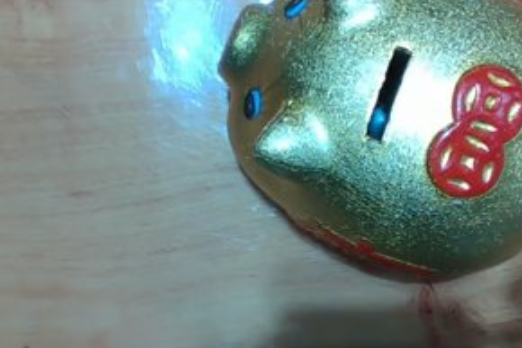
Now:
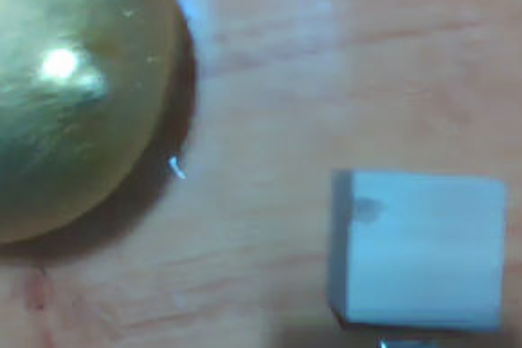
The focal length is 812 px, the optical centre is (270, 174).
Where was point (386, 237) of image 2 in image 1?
out of view
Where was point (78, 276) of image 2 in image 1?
[456, 287]
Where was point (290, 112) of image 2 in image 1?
out of view
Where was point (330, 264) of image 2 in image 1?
out of view
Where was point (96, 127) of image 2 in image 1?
out of view
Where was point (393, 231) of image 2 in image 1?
out of view
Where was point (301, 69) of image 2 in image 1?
out of view
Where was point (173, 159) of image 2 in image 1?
out of view
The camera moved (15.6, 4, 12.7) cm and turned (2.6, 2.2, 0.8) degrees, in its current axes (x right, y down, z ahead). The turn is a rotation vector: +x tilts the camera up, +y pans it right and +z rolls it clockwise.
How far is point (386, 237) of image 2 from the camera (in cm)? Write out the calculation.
Same point in image 1: out of view, so can't triangulate
Depth by eye: about 26.1 cm
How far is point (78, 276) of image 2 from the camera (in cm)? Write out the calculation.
Same point in image 1: (456, 287)
Lens distortion: small
With the camera's turn undone = (456, 287) rotated by (-2.6, -2.2, -0.8) degrees = (426, 321)
Shift in x = 426 - 78 = 348 px
Pixels from centre = 426 - 270 = 156 px
Depth = (focal length * move right - pixels from centre * move ahead) / shift = (812 * 15.6 - 156 * 12.7) / 348 = (12667.2 - 1981.2) / 348 = 10686 / 348 = 30.7 cm
